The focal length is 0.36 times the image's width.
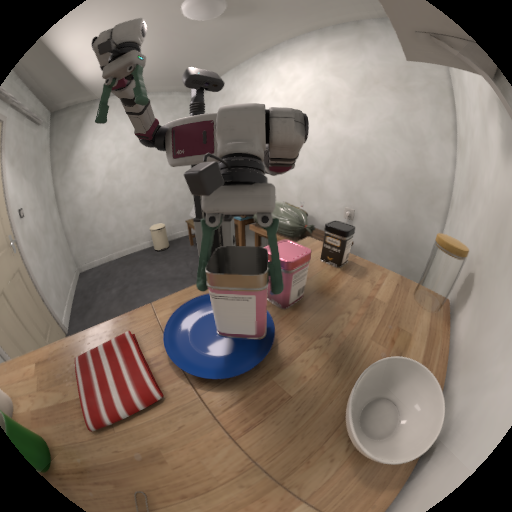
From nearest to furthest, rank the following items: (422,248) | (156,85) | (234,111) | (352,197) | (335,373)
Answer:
(234,111) → (335,373) → (422,248) → (352,197) → (156,85)

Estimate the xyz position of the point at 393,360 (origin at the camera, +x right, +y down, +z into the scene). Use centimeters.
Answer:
(18.8, 14.3, 17.5)

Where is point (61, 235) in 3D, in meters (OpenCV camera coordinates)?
(-2.661, -0.281, 1.512)

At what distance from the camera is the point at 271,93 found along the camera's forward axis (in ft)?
4.188

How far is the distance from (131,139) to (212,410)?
303.7 cm

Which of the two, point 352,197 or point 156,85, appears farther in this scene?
point 156,85

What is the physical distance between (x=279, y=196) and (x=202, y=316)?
1.565 m

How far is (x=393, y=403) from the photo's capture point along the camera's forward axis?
154 mm

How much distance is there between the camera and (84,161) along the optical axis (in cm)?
150.6

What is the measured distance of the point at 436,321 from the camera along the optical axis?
276 mm

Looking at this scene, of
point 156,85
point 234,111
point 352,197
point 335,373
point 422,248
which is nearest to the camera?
point 234,111

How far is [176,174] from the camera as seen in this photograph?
2.548 m

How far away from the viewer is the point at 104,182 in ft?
6.049

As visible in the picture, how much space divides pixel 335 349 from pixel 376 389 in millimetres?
107

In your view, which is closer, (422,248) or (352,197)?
(422,248)

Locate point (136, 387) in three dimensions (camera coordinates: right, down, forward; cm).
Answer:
(-18.1, 19.9, 18.9)

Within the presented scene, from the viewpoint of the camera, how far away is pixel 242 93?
1520mm

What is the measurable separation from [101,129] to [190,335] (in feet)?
9.816

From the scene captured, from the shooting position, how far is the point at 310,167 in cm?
133.6

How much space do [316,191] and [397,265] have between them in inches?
33.33

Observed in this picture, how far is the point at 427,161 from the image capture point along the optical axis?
0.651 metres

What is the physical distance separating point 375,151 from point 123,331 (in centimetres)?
147.6

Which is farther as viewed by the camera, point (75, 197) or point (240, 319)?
point (75, 197)
